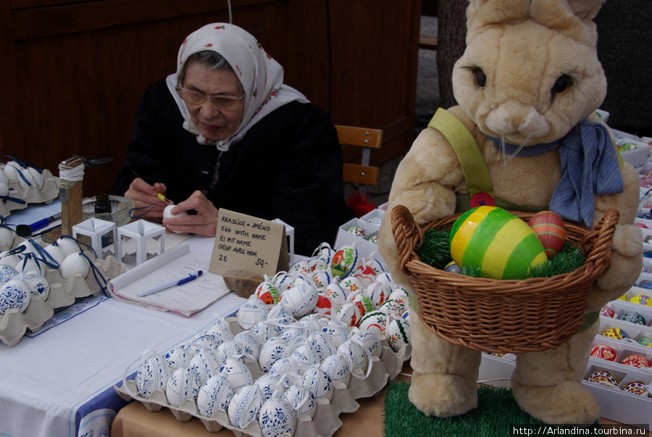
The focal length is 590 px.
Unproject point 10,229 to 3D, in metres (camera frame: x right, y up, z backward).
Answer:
(-0.90, -0.03, -1.70)

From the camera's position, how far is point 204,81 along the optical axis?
2115 millimetres

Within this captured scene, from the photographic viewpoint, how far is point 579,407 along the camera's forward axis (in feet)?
3.77

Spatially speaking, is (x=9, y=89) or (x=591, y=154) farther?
(x=9, y=89)

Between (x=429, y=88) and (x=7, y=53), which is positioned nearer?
(x=7, y=53)

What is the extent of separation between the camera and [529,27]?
106 cm

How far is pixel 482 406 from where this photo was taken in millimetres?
1240

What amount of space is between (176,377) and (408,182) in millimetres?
595

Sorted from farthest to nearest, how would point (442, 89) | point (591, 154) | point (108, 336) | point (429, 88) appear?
point (429, 88) → point (442, 89) → point (108, 336) → point (591, 154)

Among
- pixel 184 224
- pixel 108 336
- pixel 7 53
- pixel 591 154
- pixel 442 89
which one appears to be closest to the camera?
pixel 591 154

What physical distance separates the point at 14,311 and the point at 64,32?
63.8 inches

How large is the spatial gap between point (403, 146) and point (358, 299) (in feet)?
14.6

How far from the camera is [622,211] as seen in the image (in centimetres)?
114

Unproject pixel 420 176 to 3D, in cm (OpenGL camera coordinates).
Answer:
(19, 8, -118)

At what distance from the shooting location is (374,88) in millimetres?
5070

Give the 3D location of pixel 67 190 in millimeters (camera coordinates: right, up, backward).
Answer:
(-752, 80, -1725)

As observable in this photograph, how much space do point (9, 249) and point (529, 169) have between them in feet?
4.60

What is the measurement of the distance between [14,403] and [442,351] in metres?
0.89

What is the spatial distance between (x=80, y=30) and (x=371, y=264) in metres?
1.79

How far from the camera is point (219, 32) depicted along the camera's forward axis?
216 cm

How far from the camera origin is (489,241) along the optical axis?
1010mm

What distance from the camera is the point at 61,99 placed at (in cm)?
264

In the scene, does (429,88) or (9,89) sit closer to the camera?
(9,89)
